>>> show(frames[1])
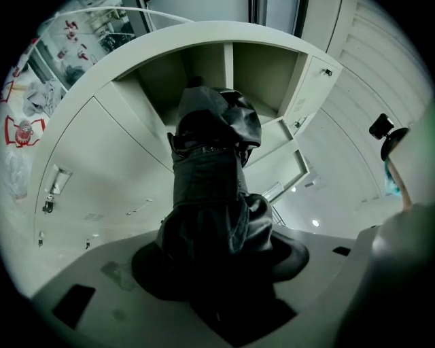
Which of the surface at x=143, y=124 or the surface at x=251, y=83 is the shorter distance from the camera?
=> The surface at x=143, y=124
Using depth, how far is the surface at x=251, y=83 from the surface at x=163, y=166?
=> 49.3 centimeters
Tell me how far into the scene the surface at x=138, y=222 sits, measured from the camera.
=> 41.3 centimeters
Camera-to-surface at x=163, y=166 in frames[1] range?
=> 23.3 centimeters
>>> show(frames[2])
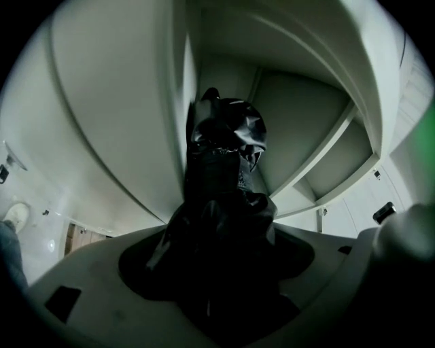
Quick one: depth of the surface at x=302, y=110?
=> 14.3 centimeters
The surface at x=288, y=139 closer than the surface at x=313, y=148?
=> No
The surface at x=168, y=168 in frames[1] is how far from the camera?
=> 25.1 centimeters
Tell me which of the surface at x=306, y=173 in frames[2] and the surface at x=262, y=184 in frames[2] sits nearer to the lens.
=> The surface at x=306, y=173 in frames[2]
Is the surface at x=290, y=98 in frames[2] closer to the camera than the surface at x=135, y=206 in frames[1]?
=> Yes
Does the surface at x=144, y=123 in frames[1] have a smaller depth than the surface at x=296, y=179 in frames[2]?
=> Yes
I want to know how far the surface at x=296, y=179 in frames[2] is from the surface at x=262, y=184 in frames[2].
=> 10.0 centimeters
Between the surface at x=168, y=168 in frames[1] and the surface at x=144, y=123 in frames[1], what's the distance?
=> 13.3 centimeters
